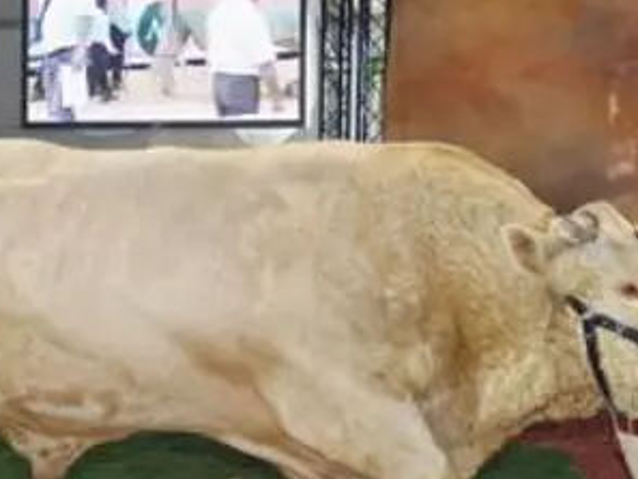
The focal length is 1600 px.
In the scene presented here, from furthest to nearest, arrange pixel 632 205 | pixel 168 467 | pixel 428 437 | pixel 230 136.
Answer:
pixel 230 136
pixel 632 205
pixel 168 467
pixel 428 437

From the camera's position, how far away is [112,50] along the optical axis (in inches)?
437

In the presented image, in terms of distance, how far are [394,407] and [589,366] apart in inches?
24.1

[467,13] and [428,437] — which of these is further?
[467,13]

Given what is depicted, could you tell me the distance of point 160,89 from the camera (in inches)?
431

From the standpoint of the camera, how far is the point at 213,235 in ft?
16.0

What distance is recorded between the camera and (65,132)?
39.7 ft

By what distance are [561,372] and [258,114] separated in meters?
6.18

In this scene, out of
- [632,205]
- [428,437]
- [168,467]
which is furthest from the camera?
[632,205]

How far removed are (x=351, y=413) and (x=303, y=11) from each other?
20.9 ft

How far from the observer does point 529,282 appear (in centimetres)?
482

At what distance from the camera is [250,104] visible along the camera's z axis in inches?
426

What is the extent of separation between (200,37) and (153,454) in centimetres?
347

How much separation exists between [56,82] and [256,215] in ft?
21.5

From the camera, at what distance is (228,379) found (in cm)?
483

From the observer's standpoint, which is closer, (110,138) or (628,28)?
(628,28)

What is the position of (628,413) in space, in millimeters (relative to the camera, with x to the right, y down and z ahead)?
(927, 522, 4748)

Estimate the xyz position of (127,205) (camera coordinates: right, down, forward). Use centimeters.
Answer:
(-59, -11, 497)

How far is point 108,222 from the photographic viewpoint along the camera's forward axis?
4950mm

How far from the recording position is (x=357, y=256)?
4794 mm

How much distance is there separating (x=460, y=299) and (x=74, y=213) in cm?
122

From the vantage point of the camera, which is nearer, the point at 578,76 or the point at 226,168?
the point at 226,168

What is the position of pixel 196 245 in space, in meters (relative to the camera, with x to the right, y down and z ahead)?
(-0.37, 0.02, 4.86)
